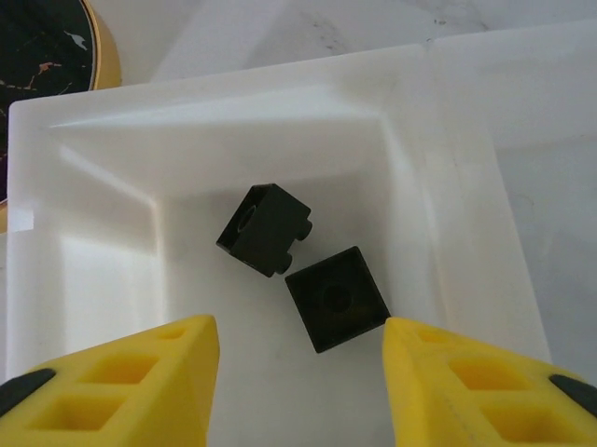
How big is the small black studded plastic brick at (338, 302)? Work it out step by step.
True size ≈ 3.2 cm
Opposite edges: (320, 262), (354, 337)
Size in the image = √((354 - 320)² + (337 - 262)²) = 82 px
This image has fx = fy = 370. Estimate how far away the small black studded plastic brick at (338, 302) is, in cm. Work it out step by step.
Distance = focal length · true size / size in the image = 370 · 3.2 / 82 = 14.4 cm
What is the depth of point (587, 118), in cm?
15.6
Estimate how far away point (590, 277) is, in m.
0.164
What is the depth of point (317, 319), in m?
0.144
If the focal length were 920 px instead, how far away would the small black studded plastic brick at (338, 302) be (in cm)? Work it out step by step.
Distance = focal length · true size / size in the image = 920 · 3.2 / 82 = 35.9 cm
